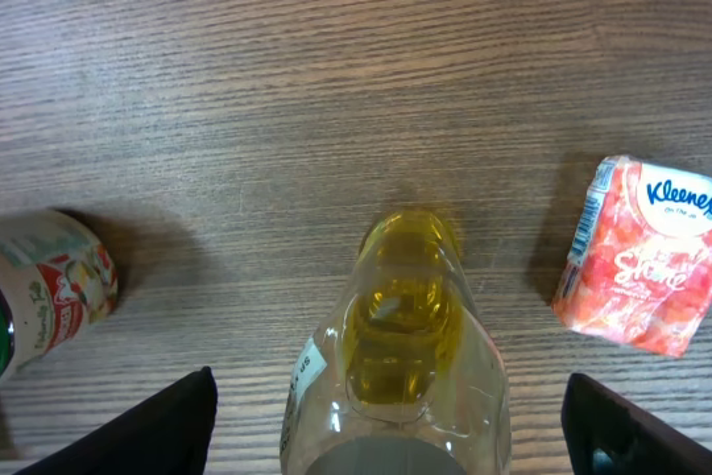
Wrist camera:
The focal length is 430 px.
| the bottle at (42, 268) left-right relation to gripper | Left |
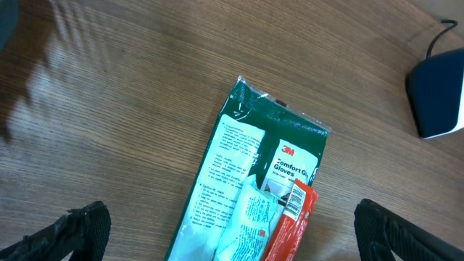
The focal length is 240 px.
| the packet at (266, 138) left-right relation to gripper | Right |
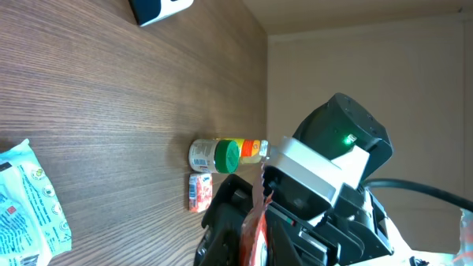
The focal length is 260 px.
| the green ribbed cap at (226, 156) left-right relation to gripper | Left |
